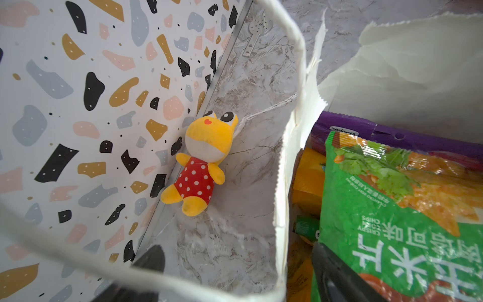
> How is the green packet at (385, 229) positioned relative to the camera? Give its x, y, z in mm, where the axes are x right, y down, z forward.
92, 41, 106
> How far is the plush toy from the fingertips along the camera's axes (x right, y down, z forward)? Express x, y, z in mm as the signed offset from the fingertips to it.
-54, -84, 218
